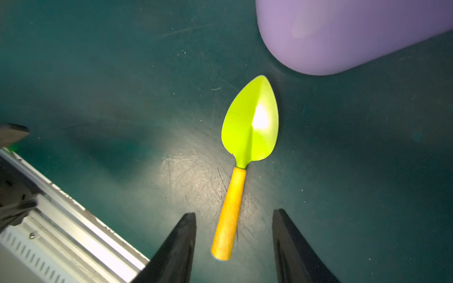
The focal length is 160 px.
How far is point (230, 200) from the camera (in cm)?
20.0
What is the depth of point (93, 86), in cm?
24.2
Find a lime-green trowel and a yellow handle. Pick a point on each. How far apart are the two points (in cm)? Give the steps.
Lime-green trowel: pixel (250, 123), depth ≈ 20.7 cm
Yellow handle: pixel (227, 226), depth ≈ 19.3 cm
Offset in the image plane ≈ 12.2 cm
Depth offset = 20.7 - 19.3 = 1.4 cm
Total distance = √(offset in the image plane² + depth offset²) = √(12.2² + 1.4²) = 12.3 cm
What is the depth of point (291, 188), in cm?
21.0
